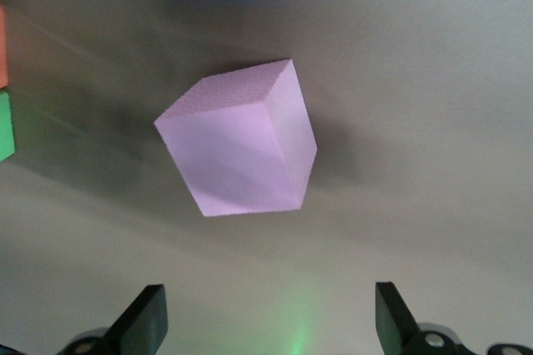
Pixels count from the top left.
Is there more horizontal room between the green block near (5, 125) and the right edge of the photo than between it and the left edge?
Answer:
yes
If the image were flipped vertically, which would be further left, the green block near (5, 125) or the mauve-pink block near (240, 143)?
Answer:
the green block
